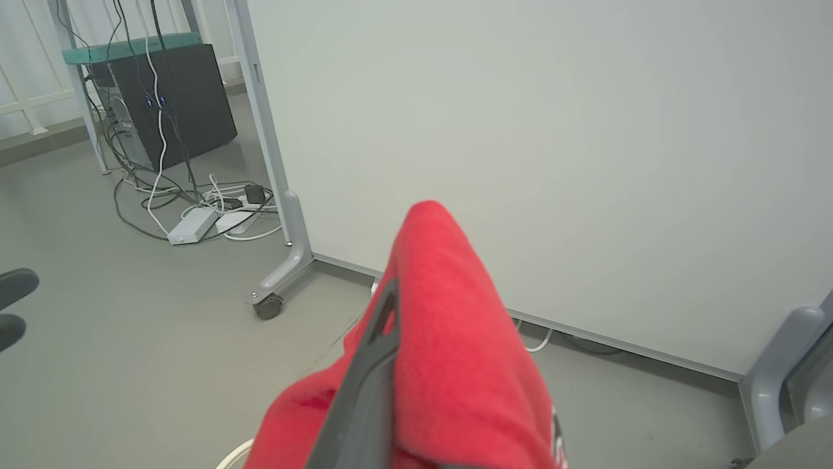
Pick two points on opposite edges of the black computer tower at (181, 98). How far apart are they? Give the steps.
Physical size ≈ 52.5 cm
Edges: (107, 120), (223, 87)
Size in the image = √((223 − 107)² + (120 − 87)²) = 121 px
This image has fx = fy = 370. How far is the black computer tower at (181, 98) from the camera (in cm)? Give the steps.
Depth = focal length × physical size ÷ size in the image = 370 × 52.5 ÷ 121 = 160.5 cm
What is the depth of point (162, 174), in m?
1.552
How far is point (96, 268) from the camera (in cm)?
104.0
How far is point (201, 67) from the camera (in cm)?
165.5
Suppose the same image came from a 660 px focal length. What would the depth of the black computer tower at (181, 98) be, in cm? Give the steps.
Depth = focal length × physical size ÷ size in the image = 660 × 52.5 ÷ 121 = 286.4 cm
